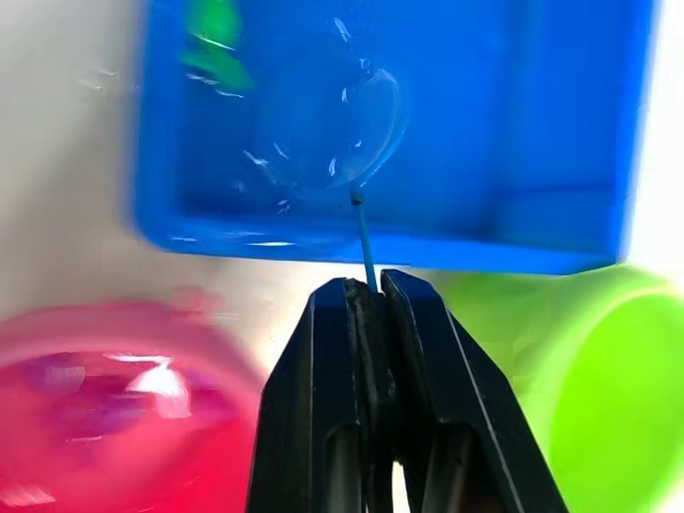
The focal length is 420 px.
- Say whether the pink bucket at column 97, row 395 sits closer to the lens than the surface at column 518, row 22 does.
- yes
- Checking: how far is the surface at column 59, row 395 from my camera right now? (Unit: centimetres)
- Estimated at 16.0 cm.
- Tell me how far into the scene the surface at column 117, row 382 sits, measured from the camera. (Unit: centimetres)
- It's about 16.8 cm away.
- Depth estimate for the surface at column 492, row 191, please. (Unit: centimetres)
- Looks like 23.0 cm.
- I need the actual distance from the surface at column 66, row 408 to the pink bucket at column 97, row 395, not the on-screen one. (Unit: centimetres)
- About 1.1 cm, straight-line.
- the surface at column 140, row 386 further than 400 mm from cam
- no
